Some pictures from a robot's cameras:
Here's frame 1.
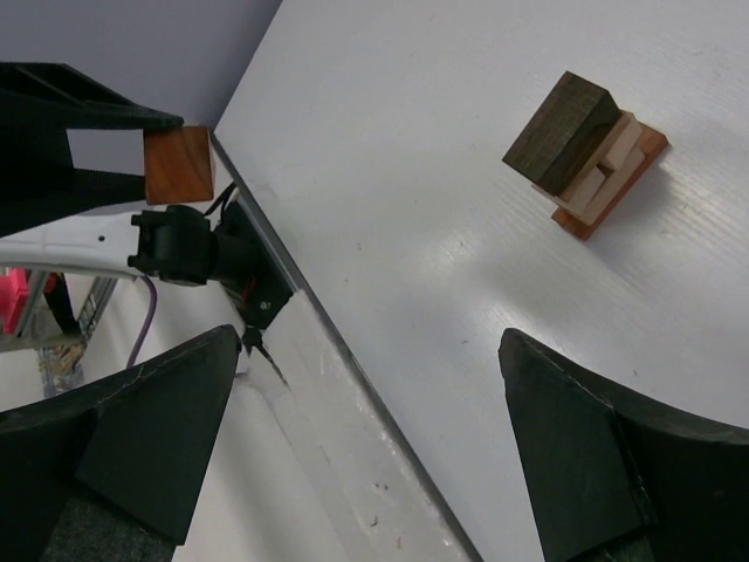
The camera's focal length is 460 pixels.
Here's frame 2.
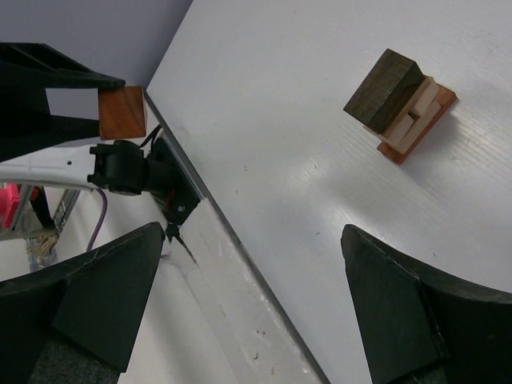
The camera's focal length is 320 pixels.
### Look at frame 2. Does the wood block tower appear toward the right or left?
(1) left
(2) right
2

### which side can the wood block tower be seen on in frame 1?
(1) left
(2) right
2

